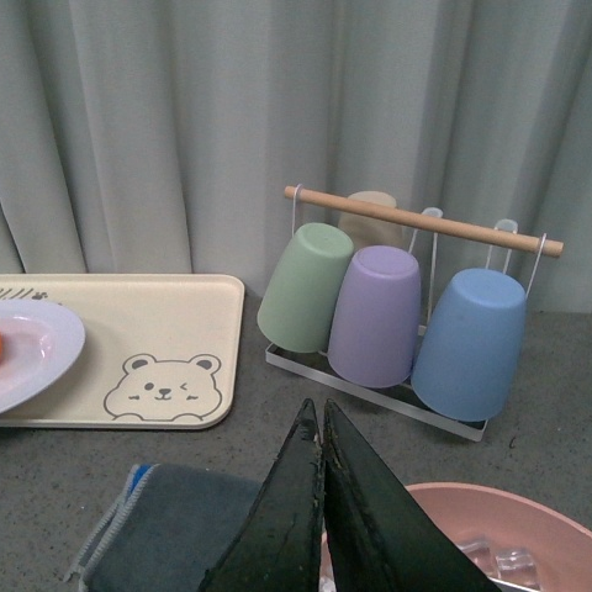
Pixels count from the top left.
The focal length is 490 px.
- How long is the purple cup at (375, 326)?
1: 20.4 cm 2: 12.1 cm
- 2
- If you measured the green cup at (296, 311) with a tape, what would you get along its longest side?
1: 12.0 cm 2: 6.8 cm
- 1
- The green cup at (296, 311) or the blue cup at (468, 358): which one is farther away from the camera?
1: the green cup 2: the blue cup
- 1
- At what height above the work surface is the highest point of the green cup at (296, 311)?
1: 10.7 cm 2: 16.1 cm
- 2
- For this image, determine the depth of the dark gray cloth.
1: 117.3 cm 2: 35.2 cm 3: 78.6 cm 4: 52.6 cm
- 2
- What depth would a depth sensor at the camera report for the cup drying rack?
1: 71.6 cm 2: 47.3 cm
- 2
